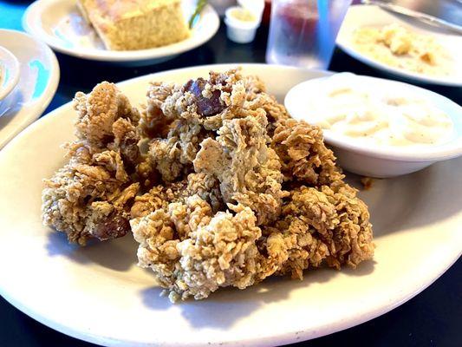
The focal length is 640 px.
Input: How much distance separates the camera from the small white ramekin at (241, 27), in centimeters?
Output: 93.7
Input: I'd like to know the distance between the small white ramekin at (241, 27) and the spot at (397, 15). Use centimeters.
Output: 24.8
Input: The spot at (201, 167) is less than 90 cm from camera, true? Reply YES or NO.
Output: YES
